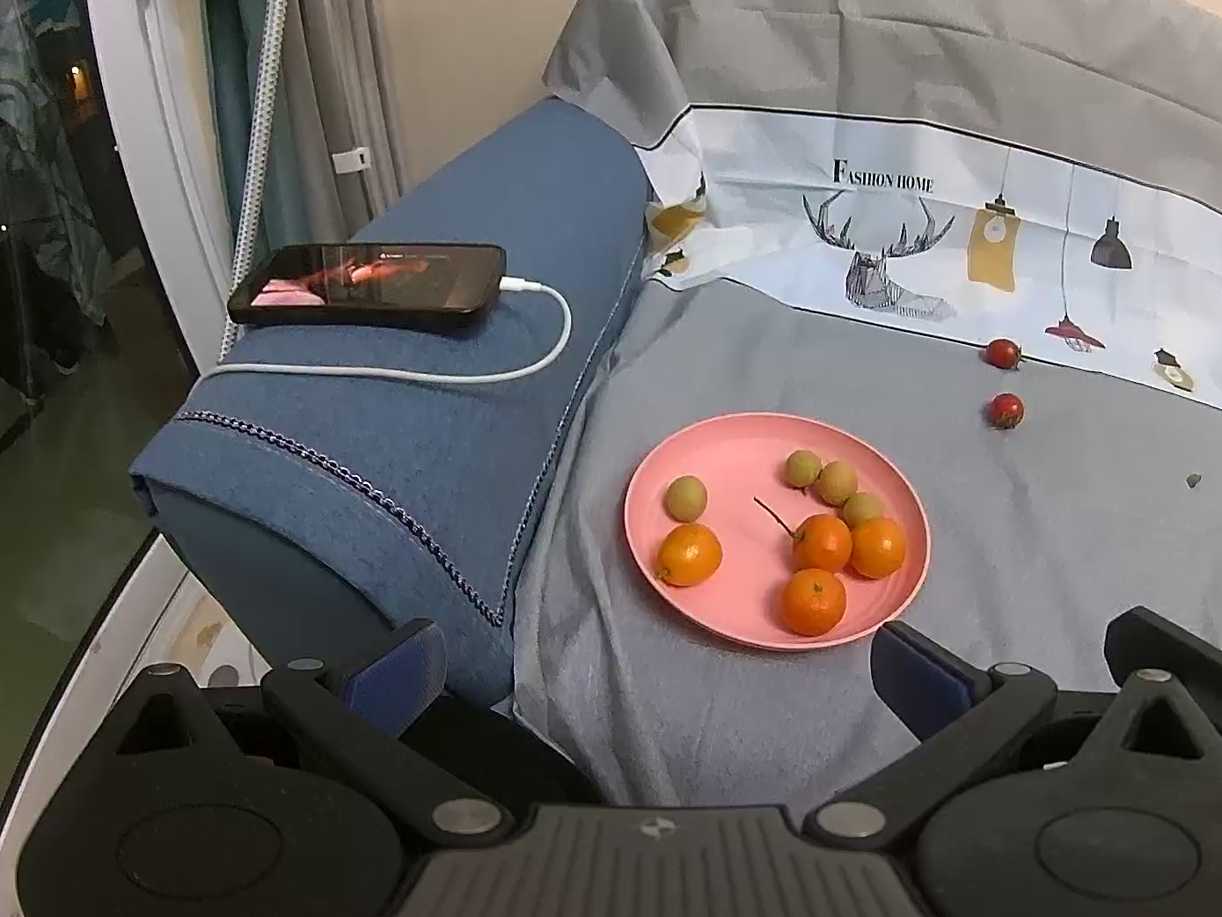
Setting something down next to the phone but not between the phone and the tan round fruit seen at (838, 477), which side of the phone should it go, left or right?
Left.
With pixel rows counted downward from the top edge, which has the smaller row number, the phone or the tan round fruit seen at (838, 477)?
The phone.
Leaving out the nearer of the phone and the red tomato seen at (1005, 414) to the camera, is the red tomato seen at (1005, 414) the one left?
Yes.
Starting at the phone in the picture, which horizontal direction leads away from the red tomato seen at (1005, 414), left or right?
Left.
